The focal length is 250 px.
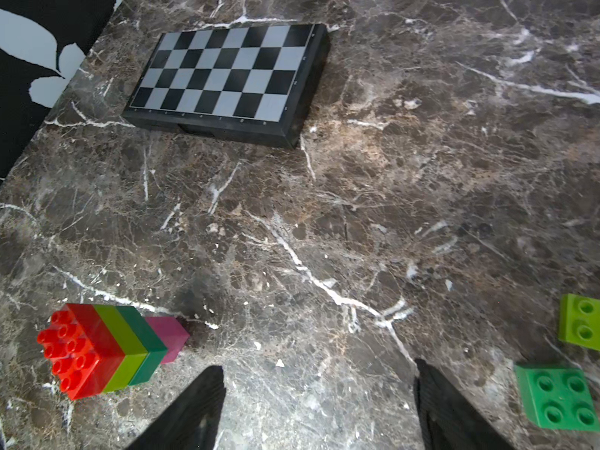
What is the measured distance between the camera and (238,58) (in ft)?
1.101

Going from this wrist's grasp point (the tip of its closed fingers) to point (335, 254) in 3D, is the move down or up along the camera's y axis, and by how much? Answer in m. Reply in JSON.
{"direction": "up", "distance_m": 0.026}

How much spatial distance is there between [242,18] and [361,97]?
0.257 meters

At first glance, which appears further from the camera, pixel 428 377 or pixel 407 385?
pixel 407 385

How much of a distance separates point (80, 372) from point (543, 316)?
339mm

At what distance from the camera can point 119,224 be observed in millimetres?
366

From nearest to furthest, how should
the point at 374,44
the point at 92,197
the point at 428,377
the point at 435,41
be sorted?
the point at 428,377, the point at 435,41, the point at 374,44, the point at 92,197

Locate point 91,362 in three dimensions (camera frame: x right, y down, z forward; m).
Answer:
(-0.146, 0.090, 0.186)

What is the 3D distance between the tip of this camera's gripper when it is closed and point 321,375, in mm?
144

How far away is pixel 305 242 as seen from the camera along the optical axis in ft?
0.854

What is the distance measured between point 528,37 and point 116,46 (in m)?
0.655

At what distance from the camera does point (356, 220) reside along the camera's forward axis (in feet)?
0.814

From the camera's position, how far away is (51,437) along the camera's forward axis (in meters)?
0.302

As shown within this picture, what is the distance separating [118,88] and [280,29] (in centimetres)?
32.6

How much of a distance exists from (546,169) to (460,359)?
0.166m

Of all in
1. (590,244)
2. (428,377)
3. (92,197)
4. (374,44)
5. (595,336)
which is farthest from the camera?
(92,197)

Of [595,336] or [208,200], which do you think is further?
[208,200]

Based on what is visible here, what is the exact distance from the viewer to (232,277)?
27.9cm

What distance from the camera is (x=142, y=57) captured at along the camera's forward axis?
1.553 ft

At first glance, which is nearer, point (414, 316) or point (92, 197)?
point (414, 316)

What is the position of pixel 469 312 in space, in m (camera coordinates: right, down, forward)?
(0.137, 0.066, 0.192)

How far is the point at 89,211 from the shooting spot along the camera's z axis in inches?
15.65

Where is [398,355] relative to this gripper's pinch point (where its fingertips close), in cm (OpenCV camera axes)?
(7.4, 4.8, 10.8)

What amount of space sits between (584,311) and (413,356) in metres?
0.120

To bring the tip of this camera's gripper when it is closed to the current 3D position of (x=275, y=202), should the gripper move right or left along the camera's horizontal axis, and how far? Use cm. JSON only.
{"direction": "left", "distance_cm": 3.4}

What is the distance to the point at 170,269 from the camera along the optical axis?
1.023 feet

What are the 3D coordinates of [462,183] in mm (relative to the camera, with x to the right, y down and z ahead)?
(149, -35, 222)
